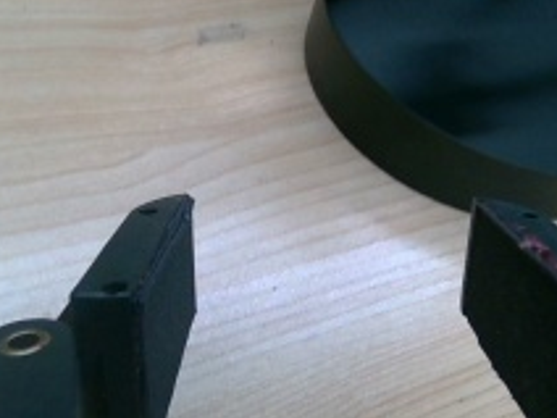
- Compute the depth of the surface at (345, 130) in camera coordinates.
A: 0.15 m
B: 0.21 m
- B: 0.21 m
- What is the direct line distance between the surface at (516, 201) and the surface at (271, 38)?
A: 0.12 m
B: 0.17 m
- A: 0.12 m
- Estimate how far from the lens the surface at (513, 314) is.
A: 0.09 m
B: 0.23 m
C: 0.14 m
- A: 0.09 m
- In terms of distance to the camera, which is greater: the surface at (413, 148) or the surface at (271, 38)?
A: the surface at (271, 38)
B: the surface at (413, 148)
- A: the surface at (271, 38)
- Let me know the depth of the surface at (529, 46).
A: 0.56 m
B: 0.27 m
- B: 0.27 m
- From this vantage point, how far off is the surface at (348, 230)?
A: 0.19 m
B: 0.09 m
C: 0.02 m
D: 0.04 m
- A: 0.19 m
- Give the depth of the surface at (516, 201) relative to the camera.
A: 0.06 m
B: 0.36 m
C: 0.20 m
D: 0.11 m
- C: 0.20 m
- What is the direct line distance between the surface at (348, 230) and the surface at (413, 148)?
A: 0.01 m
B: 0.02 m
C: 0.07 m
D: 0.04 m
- D: 0.04 m
